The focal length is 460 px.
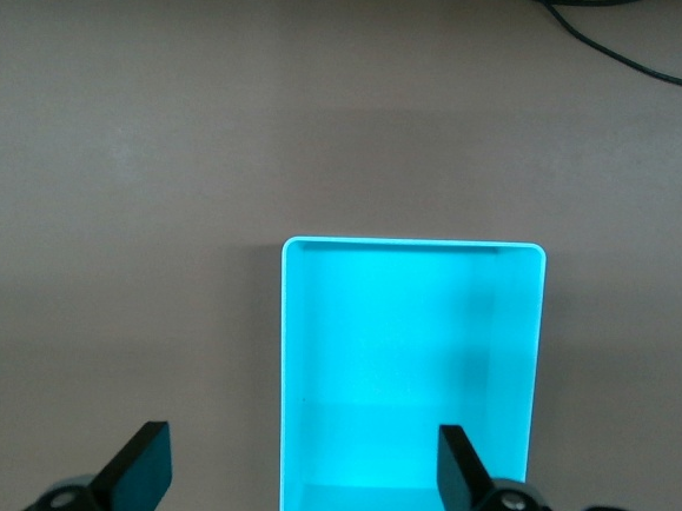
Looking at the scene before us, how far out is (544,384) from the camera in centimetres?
53.0

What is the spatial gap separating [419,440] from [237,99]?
445 millimetres

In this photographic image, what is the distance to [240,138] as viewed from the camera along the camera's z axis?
1.664ft

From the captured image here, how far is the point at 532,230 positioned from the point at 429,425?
257 mm

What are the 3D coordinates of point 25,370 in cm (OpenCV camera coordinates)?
(-37.8, 13.7, 53.4)

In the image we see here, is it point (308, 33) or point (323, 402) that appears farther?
point (323, 402)

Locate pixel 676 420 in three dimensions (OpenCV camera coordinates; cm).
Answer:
(39.8, 19.6, 53.3)

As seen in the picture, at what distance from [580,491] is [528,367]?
0.237 metres

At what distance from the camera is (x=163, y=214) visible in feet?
1.692

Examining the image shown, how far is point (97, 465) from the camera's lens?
21.48 inches

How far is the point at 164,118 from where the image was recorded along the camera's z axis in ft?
1.658

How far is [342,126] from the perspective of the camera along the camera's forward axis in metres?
0.505

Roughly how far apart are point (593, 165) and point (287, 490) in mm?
475

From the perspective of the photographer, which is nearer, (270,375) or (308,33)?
(308,33)

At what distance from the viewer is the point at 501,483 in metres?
0.471

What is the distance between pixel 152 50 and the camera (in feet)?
1.636
